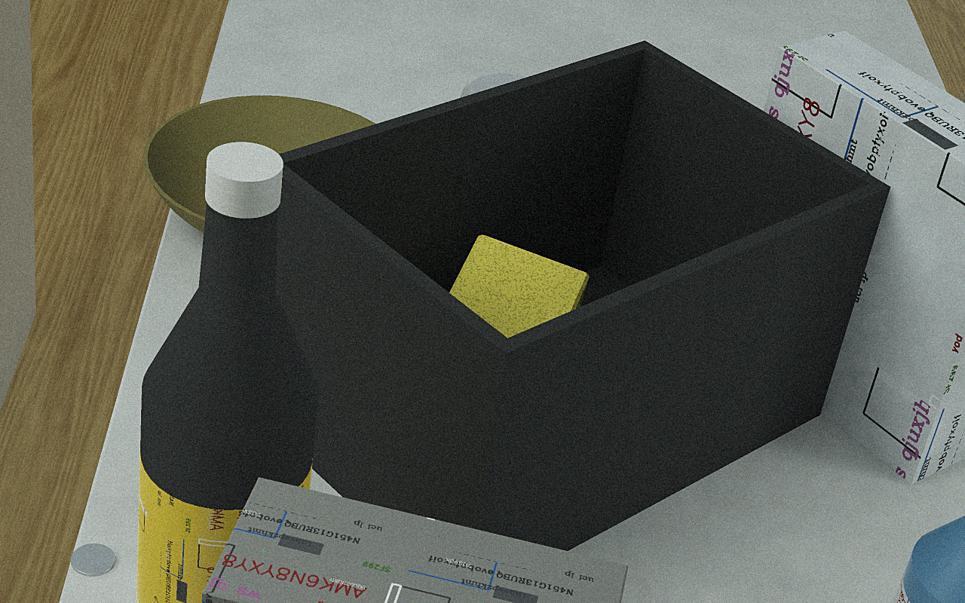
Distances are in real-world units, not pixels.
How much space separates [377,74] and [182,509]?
699mm

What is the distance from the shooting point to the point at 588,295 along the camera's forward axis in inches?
46.62

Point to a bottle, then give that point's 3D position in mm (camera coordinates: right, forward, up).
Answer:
(222, 387), at (-107, 729, -36)

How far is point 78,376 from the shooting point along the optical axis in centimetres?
248.6

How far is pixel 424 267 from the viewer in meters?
1.08

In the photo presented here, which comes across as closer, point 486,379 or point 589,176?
point 486,379

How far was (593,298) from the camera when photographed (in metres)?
1.18

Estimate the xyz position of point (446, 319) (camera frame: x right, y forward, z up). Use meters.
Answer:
(-0.018, 0.867, -0.009)

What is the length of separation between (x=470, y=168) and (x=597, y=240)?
6.41 inches

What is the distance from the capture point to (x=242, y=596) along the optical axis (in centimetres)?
61.8

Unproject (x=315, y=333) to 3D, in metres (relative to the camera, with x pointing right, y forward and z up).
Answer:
(-0.091, 0.963, -0.017)

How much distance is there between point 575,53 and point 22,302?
1.26m

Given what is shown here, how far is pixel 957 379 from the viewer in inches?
40.55

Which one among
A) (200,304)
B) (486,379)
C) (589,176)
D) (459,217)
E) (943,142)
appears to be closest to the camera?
(200,304)

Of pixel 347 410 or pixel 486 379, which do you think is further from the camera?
pixel 347 410

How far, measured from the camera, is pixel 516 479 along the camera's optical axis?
0.91 meters

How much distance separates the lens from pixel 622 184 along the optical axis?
1174 mm

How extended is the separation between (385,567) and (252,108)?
67.6 centimetres
